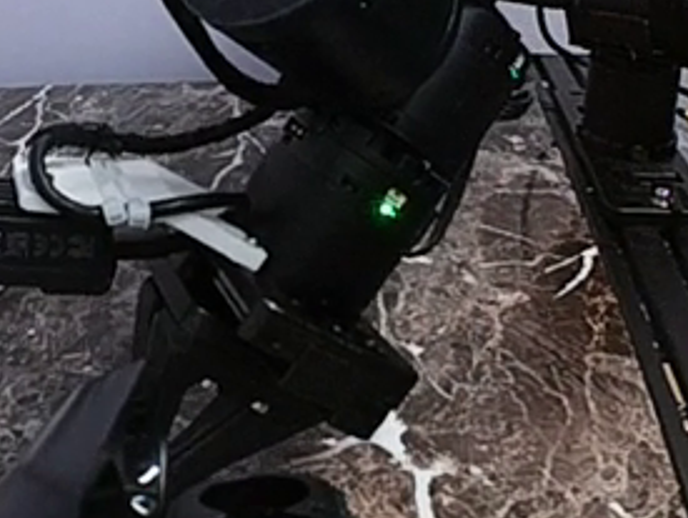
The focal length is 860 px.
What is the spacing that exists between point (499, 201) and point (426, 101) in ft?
0.879

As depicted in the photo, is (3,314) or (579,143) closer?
(3,314)

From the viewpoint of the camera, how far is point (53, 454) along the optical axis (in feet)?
0.243

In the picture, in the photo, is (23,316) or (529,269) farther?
(529,269)

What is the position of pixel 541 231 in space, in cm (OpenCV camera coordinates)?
(11.0, -1.5, 47.1)

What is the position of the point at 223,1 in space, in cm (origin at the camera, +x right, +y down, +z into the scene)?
(-2.8, -6.1, 19.5)

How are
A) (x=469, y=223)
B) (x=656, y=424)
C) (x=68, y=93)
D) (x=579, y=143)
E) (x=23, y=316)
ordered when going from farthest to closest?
(x=68, y=93), (x=579, y=143), (x=469, y=223), (x=23, y=316), (x=656, y=424)

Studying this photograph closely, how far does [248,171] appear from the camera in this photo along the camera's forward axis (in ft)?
1.782

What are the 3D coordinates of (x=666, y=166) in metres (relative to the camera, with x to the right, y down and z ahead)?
(0.207, -0.058, 0.523)

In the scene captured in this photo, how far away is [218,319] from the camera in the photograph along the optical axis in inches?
10.01

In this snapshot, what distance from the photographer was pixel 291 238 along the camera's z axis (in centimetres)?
25.5

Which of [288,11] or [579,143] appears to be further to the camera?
[579,143]

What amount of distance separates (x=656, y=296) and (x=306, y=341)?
24.2 cm

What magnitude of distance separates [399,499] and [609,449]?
8.8 cm

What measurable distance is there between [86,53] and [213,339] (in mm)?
592

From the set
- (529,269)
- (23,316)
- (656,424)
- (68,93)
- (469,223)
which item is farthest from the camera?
(68,93)

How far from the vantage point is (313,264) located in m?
0.256

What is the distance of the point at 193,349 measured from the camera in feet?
0.826

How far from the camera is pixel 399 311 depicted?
0.407m

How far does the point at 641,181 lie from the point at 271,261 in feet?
1.069

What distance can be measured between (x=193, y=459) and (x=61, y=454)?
0.223 meters

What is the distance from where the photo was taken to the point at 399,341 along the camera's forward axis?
387 mm

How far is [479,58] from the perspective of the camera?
0.821 feet
